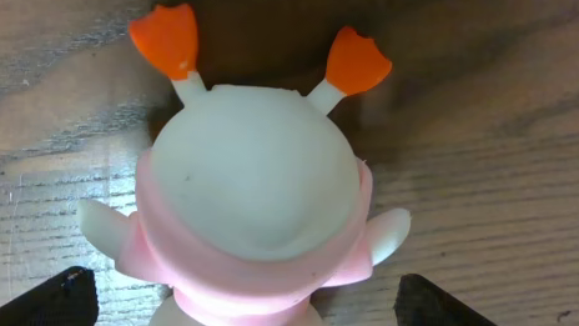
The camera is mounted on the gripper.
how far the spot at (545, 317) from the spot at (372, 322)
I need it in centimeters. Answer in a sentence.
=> I get 5.7 centimeters.
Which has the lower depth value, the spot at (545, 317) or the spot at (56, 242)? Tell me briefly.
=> The spot at (56, 242), I think.
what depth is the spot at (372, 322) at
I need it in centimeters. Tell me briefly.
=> Looks like 14.2 centimeters.
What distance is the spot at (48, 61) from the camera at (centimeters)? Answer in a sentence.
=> I'd estimate 10.4 centimeters.
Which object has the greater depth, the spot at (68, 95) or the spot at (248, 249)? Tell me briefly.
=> Farther: the spot at (68, 95)
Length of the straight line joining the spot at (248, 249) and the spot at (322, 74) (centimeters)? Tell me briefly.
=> Estimated: 5.7 centimeters.
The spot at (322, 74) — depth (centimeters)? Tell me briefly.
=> Roughly 11.1 centimeters.
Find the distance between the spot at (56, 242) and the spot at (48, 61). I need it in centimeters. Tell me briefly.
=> About 5.8 centimeters, straight-line.
